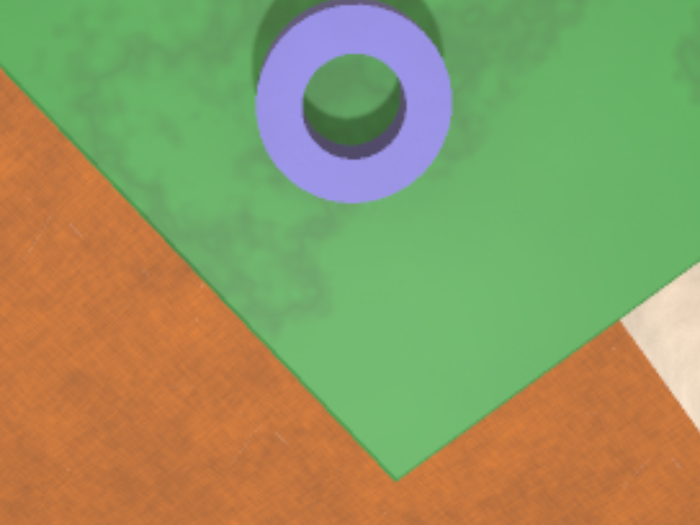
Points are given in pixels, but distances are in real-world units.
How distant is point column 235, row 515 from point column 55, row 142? ~43.8 cm
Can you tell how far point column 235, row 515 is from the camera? ~117.2 cm
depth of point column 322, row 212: ~37.2 cm
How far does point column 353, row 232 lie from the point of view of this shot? ~37.5 cm
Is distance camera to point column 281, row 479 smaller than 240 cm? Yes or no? yes
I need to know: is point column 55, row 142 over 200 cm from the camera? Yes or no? no
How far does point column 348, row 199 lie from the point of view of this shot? ~35.1 cm
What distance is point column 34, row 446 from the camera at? ~113.3 cm
